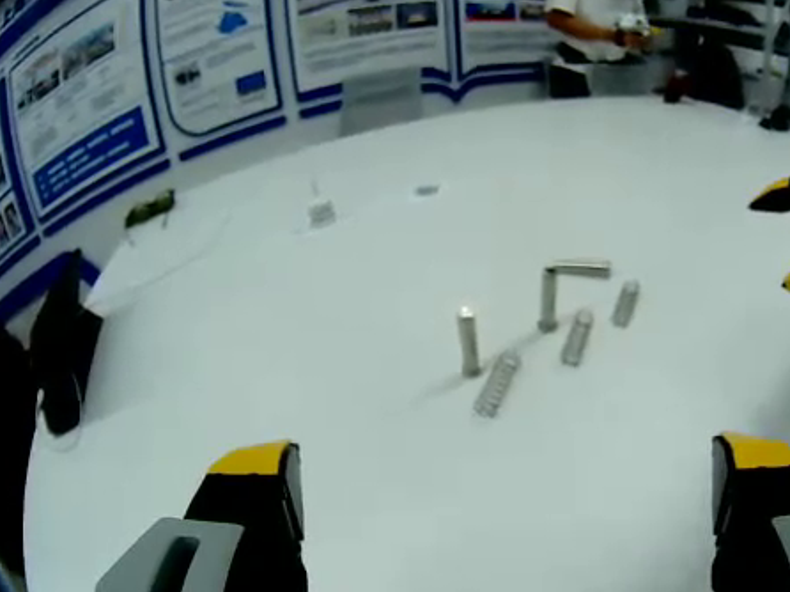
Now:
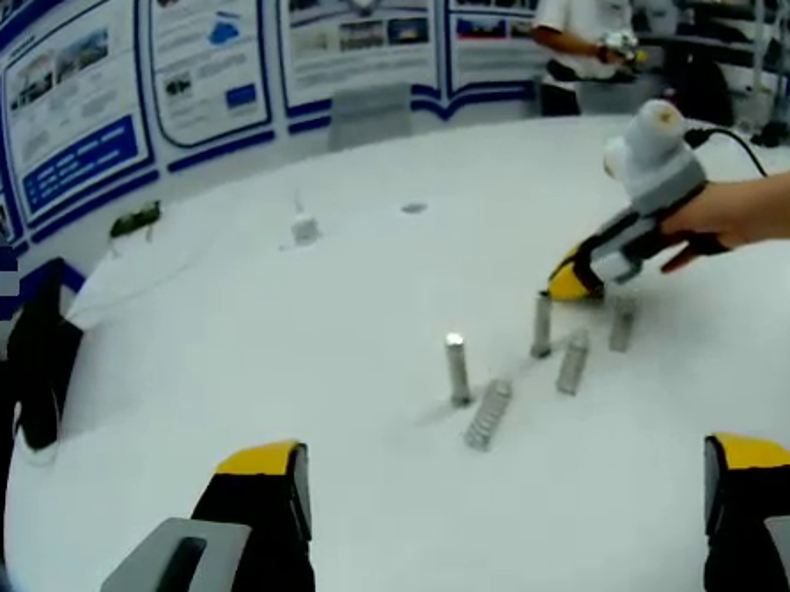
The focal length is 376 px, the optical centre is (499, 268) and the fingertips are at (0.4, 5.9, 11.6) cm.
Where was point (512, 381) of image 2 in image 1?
[520, 354]
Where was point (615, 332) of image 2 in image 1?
[619, 308]
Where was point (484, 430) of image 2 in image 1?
[494, 400]
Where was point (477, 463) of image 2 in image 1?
[486, 433]
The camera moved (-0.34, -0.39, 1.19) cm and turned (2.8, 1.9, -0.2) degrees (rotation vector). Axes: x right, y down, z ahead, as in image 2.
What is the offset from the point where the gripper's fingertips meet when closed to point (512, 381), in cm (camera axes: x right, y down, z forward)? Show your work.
In image 1: (520, 354)
Lens distortion: small
Corrected for the turn = (520, 354) rotated by (-2.8, -1.9, 0.2) degrees = (507, 373)
Disparity in y = 373 - 381 = -8 px, too small to triangulate
Depth ~ 27.5 cm
Right of the camera ~ 1.0 cm
Down from the camera ~ 8.6 cm
Offset = (right, down, depth) - fingertips = (1.0, 8.6, 27.5) - (0.4, 5.9, 11.6) = (0.6, 2.7, 15.9) cm
Between the fingers? no
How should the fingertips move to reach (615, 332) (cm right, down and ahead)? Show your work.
In image 1: (619, 308)
Lens distortion: small
Corrected for the turn = (619, 308) rotated by (-2.8, -1.9, 0.2) degrees = (606, 327)
Disparity in x = 606 - 615 = -9 px, too small to triangulate
Depth ~ 30.9 cm
Right of the camera ~ 9.9 cm
Down from the camera ~ 5.5 cm
Offset = (right, down, depth) - fingertips = (9.9, 5.5, 30.9) - (0.4, 5.9, 11.6) = (9.5, -0.4, 19.3) cm
Between the fingers? no
